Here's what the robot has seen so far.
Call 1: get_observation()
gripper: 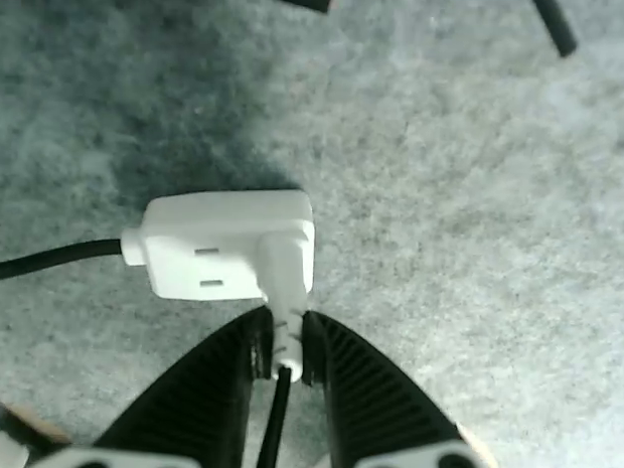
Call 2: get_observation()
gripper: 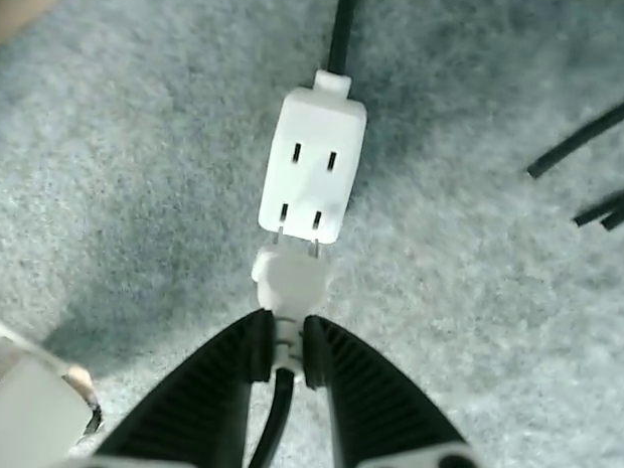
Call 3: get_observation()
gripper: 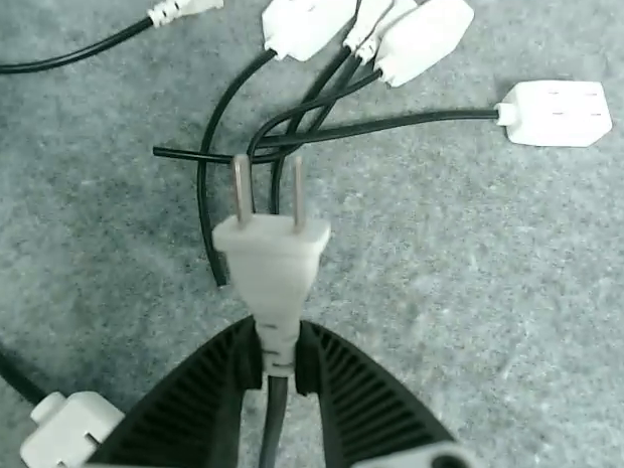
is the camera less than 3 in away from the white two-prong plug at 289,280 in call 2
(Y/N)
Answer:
N
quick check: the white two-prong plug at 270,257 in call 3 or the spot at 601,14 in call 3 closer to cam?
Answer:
white two-prong plug at 270,257 in call 3
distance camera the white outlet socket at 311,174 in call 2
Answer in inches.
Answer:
5.9
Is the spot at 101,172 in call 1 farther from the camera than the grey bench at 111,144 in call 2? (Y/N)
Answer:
N
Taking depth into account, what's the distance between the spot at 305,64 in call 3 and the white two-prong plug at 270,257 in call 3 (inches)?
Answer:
6.7
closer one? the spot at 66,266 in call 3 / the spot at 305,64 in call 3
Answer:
spot at 66,266 in call 3
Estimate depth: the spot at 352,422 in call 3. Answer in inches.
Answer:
3.5
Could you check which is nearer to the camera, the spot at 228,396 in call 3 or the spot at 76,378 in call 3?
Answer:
spot at 228,396 in call 3
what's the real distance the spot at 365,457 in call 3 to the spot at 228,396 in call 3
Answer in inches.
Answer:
1.2
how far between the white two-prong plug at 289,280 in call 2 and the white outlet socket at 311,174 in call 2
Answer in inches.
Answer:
1.5
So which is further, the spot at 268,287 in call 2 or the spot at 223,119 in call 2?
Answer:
spot at 223,119 in call 2
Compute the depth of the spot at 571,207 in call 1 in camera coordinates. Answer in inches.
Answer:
5.1
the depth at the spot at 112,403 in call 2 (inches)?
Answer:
9.4
